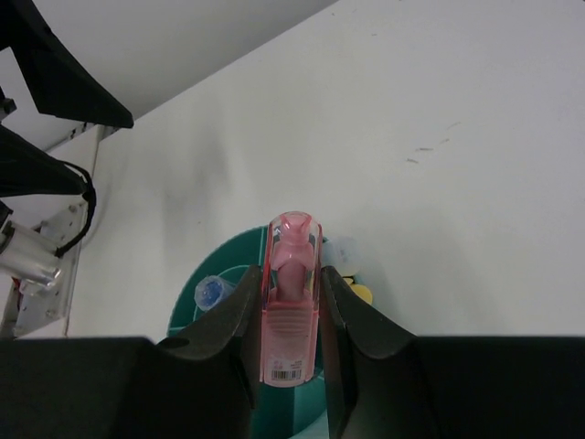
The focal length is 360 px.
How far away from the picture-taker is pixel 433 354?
0.04 meters

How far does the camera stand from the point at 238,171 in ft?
1.52

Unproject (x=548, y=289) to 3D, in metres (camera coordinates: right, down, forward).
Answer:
(0.182, 0.048, 0.260)

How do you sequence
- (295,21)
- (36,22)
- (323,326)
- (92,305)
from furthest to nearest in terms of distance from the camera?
(295,21) → (92,305) → (36,22) → (323,326)

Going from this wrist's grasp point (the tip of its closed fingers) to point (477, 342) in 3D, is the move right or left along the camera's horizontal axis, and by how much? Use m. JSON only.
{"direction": "right", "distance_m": 0.020}

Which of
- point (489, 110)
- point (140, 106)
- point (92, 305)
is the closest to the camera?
point (489, 110)

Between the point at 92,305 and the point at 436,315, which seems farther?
the point at 92,305

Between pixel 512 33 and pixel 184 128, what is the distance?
18.03 inches

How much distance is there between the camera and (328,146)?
1.380 ft

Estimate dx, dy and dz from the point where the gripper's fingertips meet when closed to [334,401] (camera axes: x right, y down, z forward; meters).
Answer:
(0.012, 0.026, -0.054)

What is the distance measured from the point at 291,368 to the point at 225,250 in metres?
0.15

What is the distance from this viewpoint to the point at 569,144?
1.004ft

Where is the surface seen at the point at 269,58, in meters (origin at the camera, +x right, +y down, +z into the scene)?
(-0.048, -0.264, 0.569)

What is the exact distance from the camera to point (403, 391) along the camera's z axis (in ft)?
0.15

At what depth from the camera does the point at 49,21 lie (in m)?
0.59

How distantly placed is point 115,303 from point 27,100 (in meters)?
0.51

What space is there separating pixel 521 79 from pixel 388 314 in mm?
273

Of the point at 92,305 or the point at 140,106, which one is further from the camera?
the point at 140,106

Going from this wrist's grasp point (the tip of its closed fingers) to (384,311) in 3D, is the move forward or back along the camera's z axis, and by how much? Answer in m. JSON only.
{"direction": "forward", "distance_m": 0.152}

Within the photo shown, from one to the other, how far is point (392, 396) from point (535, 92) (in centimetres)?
39.4

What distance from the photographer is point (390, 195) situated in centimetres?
35.4

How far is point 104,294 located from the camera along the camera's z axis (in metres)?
0.46

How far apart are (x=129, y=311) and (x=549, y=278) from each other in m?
0.42

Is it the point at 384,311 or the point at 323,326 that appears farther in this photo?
the point at 384,311

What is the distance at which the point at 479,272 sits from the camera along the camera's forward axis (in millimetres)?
286

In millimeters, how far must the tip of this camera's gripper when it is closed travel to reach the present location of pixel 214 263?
150

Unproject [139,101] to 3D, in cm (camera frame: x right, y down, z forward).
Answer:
(-32.5, -24.8, 72.6)
